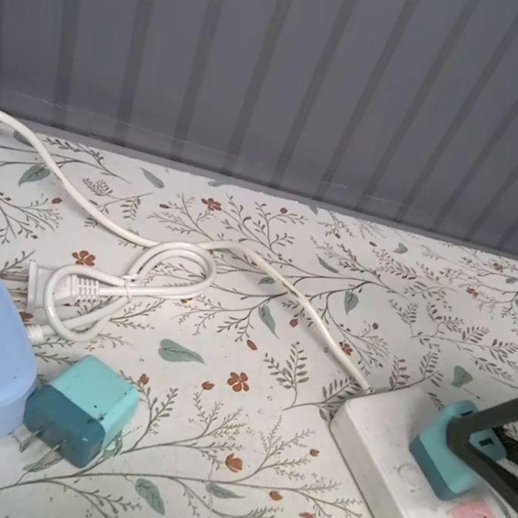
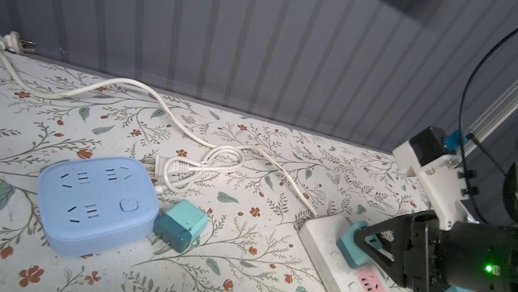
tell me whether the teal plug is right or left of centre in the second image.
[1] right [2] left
2
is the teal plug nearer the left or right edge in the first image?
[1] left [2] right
1
